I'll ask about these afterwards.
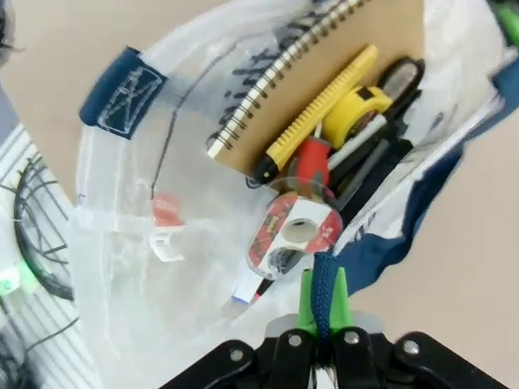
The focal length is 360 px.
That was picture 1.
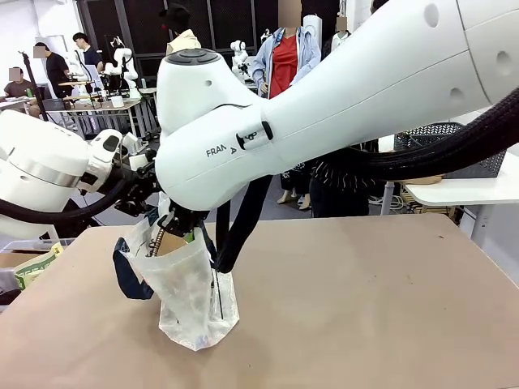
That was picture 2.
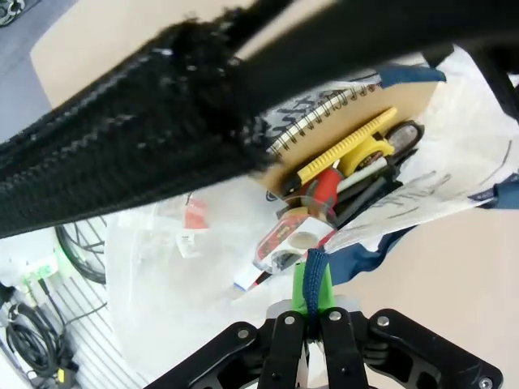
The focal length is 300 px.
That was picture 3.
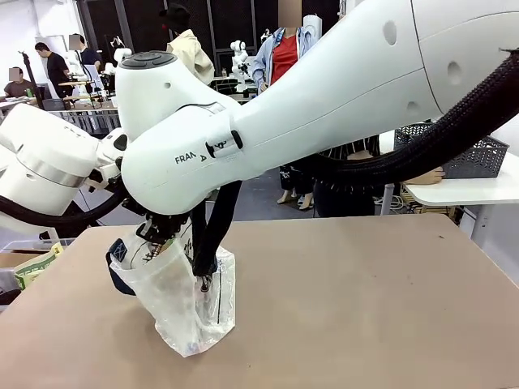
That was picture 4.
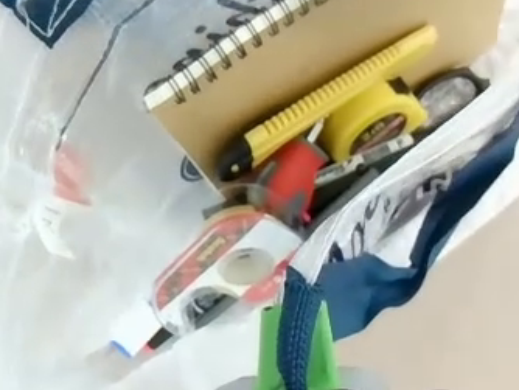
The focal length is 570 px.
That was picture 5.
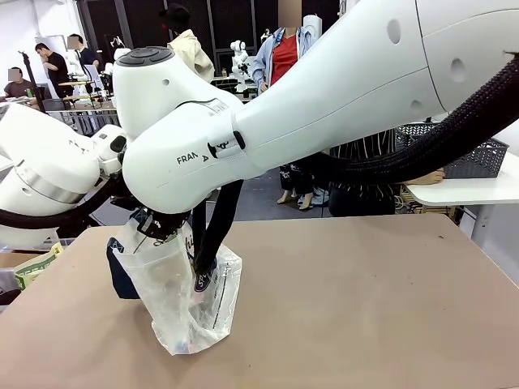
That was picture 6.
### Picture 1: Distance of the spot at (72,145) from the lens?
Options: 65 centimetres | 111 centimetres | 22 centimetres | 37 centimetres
37 centimetres

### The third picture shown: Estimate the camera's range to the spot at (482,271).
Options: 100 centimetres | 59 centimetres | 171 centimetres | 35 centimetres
35 centimetres

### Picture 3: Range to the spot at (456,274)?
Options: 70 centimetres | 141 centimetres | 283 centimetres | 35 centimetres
35 centimetres

